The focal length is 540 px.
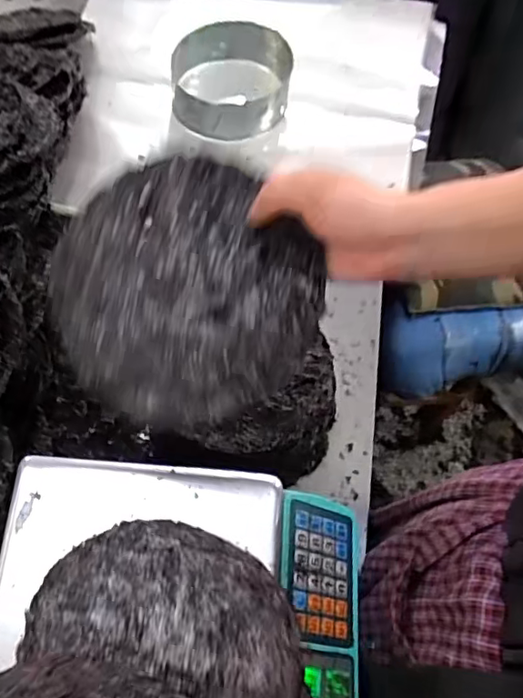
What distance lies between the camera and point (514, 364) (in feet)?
3.475

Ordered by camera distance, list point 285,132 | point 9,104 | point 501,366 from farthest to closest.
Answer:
point 501,366 → point 285,132 → point 9,104

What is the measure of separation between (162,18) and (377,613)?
3.494 ft

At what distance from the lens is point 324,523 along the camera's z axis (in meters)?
0.500

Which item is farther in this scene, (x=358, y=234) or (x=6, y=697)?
(x=358, y=234)

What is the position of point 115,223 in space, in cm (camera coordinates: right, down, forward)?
(-11.1, -9.0, 42.5)

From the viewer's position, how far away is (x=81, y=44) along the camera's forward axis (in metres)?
0.948

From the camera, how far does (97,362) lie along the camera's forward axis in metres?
0.410

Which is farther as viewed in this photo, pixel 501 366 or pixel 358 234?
pixel 501 366

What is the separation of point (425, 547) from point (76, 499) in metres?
0.288

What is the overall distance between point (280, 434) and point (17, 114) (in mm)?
438

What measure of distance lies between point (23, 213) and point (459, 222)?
0.446 meters

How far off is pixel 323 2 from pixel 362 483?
0.867 m

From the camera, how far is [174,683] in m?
0.346

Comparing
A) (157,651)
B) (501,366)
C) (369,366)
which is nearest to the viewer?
(157,651)

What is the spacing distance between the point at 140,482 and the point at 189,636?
0.143 metres

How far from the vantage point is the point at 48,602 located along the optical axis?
1.207 feet

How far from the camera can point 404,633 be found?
41.1cm

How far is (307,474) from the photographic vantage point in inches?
25.70

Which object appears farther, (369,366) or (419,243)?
(369,366)

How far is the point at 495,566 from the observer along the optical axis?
354mm

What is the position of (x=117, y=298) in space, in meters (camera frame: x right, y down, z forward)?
(-0.110, -0.035, 0.417)

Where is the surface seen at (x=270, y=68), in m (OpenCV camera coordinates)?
(0.001, -0.432, 1.012)
